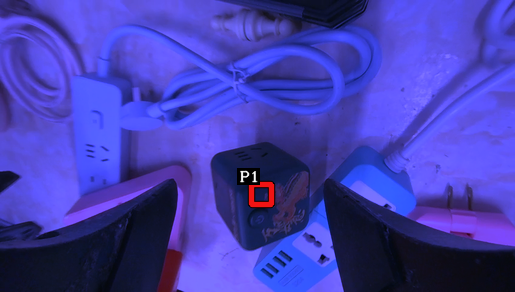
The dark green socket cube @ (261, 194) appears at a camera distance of 16.9 centimeters.
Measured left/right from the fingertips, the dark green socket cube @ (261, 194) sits 0.6 centimeters right.
